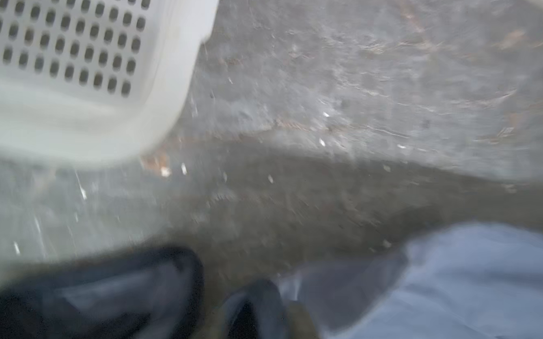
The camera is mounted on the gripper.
Query: Which one is less deep in the scene, point x=235, y=74 or point x=511, y=203?
Result: Point x=235, y=74 sits closer.
Query: Say the depth of point x=209, y=330. (Unit: millimeters)
Result: The depth is 75 mm.
Query: how far point x=511, y=203 from point x=149, y=240
(Unit: millimeters)
Result: About 380 mm.
Query: Please tell me the depth of point x=415, y=94 as seen from the camera. (Unit: millimeters)
Result: About 282 mm from the camera.
Query: Depth estimate for point x=157, y=104, please. (Unit: millimeters)
Result: Its depth is about 114 mm.
